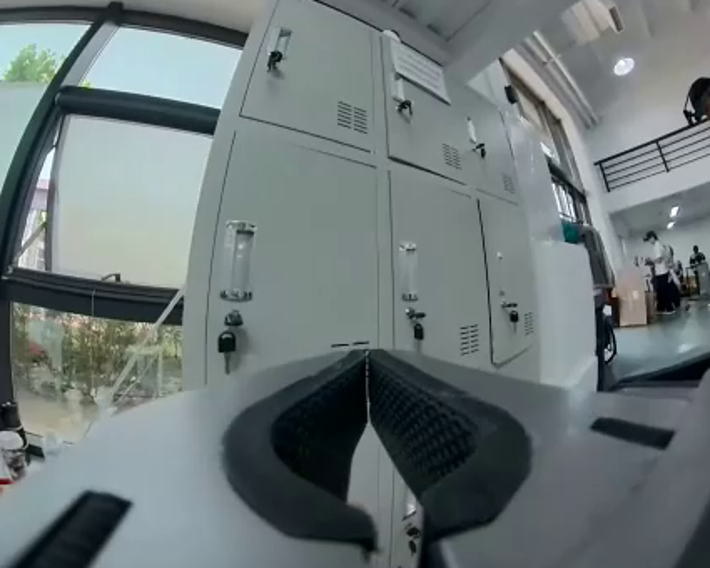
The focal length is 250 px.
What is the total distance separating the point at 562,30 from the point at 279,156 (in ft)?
18.26

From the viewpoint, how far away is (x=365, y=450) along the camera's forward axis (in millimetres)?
395

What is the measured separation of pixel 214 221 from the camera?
0.31 metres

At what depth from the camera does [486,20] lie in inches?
35.84

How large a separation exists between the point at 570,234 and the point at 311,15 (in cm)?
243.7

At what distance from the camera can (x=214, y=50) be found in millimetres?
903

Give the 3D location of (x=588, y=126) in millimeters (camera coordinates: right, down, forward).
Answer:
(5540, -3407, 3783)

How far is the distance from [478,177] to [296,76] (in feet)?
1.72

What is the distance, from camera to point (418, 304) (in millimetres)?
463

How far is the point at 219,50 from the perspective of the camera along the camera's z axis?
3.003 feet

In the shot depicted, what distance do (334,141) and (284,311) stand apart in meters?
0.30

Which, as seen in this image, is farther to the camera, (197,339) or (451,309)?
(451,309)

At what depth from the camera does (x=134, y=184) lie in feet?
2.60

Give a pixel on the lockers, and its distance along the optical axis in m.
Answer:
(316, 254), 0.376 m

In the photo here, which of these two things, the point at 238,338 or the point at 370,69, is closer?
the point at 238,338

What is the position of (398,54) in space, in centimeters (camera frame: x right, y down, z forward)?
(11.4, -60.4, 49.1)

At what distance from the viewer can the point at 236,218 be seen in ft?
1.05

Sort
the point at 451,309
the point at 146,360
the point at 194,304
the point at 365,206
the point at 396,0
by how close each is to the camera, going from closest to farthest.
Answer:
the point at 194,304, the point at 365,206, the point at 451,309, the point at 146,360, the point at 396,0
